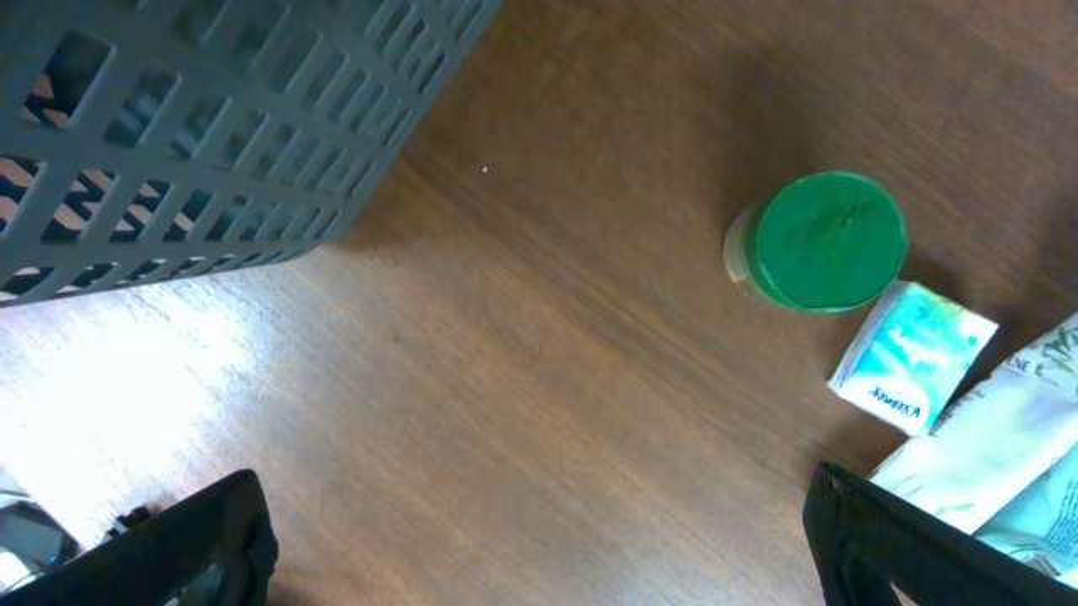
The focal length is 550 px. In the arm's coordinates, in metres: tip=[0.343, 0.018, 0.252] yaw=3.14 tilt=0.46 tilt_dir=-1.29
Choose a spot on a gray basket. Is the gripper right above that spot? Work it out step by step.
Gray basket: at (208, 116)
Where the gripper would land: (594, 349)
Gap right in the image ≈ -0.125 m
Gap up in the image ≈ 0.095 m
Image right, in the arm's axes = (cos(yaw), sin(yaw)) = (cos(3.14), sin(3.14)) = (-1.000, 0.002)
Image up, in the arm's axes = (-sin(yaw), cos(yaw)) = (-0.002, -1.000)
Move = gap right · image right + gap up · image up = -0.125 · (-1.000, 0.002) + 0.095 · (-0.002, -1.000) = (0.125, -0.095) m
New position = tip + move = (0.343, 0.018) + (0.125, -0.095) = (0.468, -0.077) m
Distance to move = √(0.125² + (-0.095)²) = 0.157 m
Lined up (within 0.02 m)? 0.157 ≥ 0.02, so no
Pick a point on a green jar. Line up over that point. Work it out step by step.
Green jar: at (814, 249)
Where the gripper would land: (594, 349)
Gap right in the image ≈ 0.105 m
Gap up in the image ≈ 0.057 m
Image right, in the arm's axes = (cos(yaw), sin(yaw)) = (cos(3.14), sin(3.14)) = (-1.000, 0.002)
Image up, in the arm's axes = (-sin(yaw), cos(yaw)) = (-0.002, -1.000)
Move = gap right · image right + gap up · image up = 0.105 · (-1.000, 0.002) + 0.057 · (-0.002, -1.000) = (-0.105, -0.057) m
New position = tip + move = (0.343, 0.018) + (-0.105, -0.057) = (0.238, -0.039) m
Distance to move = √((-0.105)² + (-0.057)²) = 0.119 m
Lined up already (within 0.02 m)? 0.119 ≥ 0.02, so no
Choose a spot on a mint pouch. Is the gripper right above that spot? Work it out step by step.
Mint pouch: at (922, 337)
Where the gripper would land: (594, 349)
Gap right in the image ≈ 0.179 m
Gap up in the image ≈ 0.013 m
Image right, in the arm's axes = (cos(yaw), sin(yaw)) = (cos(3.14), sin(3.14)) = (-1.000, 0.002)
Image up, in the arm's axes = (-sin(yaw), cos(yaw)) = (-0.002, -1.000)
Move = gap right · image right + gap up · image up = 0.179 · (-1.000, 0.002) + 0.013 · (-0.002, -1.000) = (-0.179, -0.013) m
New position = tip + move = (0.343, 0.018) + (-0.179, -0.013) = (0.164, 0.005) m
Distance to move = √((-0.179)² + (-0.013)²) = 0.179 m
Lined up (within 0.02 m)? 0.179 ≥ 0.02, so no
